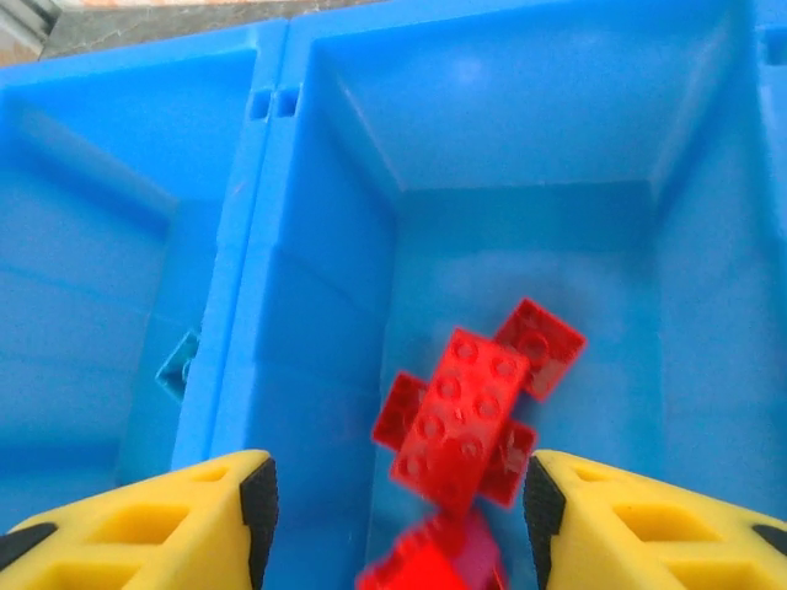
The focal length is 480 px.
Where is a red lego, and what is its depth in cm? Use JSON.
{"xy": [531, 331], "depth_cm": 20.1}
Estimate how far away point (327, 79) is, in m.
0.18
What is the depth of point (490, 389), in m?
0.18
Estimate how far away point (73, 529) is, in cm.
6.2
